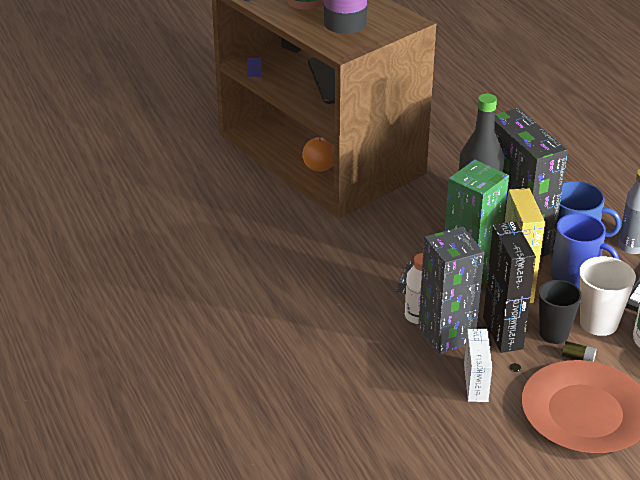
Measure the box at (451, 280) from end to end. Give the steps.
Real size ~ 20.5 cm
Edge pixels: (447, 350), (455, 228)
Apparent size = sqrt((455 - 447)**2 + (350 - 228)**2) = 122 px
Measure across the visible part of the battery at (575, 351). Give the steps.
Real size ~ 5.0 cm
Edge pixels: (563, 348), (594, 356)
Apparent size = sqrt((594 - 563)**2 + (356 - 348)**2) = 32 px
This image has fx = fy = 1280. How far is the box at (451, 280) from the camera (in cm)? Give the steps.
Depth = focal length * real size / apparent size = 1280 * 20.5 / 122 = 215.1 cm
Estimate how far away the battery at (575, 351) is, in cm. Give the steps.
Depth = focal length * real size / apparent size = 1280 * 5.0 / 32 = 200.0 cm
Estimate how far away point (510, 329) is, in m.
2.054
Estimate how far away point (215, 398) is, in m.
2.002
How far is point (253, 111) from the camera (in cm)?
259.5
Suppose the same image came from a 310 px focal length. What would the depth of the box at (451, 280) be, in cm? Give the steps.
Depth = focal length * real size / apparent size = 310 * 20.5 / 122 = 52.1 cm
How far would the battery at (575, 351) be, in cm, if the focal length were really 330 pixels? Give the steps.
Depth = focal length * real size / apparent size = 330 * 5.0 / 32 = 51.6 cm
